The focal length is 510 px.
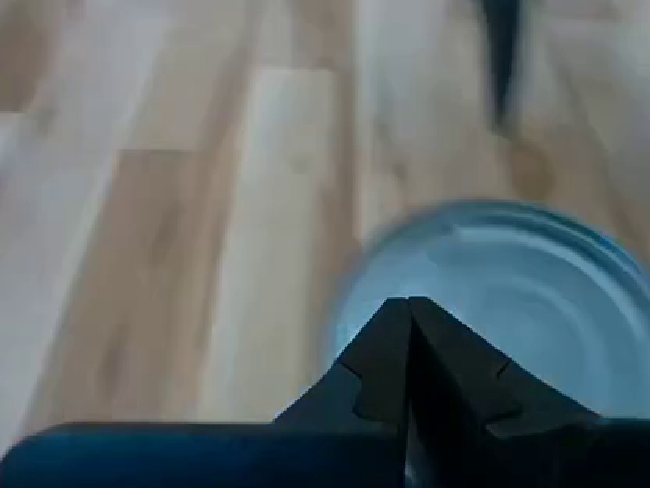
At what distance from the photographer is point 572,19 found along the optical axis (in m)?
0.238

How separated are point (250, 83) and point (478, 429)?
0.185 metres

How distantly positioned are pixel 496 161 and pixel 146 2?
0.185 metres

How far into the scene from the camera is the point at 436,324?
0.088m

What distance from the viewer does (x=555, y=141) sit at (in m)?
0.191

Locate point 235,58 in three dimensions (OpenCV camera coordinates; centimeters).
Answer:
(-3.9, -8.1, 22.4)

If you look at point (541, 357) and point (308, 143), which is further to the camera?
point (308, 143)

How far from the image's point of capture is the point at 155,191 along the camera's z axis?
18.2 cm

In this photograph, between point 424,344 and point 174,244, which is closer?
point 424,344

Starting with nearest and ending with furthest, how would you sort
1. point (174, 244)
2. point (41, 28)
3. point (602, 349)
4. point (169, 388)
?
point (602, 349), point (169, 388), point (174, 244), point (41, 28)

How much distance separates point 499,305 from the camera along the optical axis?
12.8cm

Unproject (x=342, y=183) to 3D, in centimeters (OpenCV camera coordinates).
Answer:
(0.7, -2.2, 18.2)

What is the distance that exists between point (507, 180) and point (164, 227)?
12.1 cm

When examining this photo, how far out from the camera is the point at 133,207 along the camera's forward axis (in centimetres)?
17.8

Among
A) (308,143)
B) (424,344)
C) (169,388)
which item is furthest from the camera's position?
(308,143)

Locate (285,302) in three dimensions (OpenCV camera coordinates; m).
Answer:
(-0.012, 0.018, 0.156)

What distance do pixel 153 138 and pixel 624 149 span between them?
182mm

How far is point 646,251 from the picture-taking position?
16.2cm

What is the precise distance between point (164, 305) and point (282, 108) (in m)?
0.093

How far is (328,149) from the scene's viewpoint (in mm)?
191

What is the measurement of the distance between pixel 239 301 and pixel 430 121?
0.341 ft

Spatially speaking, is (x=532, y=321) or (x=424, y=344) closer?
(x=424, y=344)

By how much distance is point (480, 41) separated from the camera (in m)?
0.228
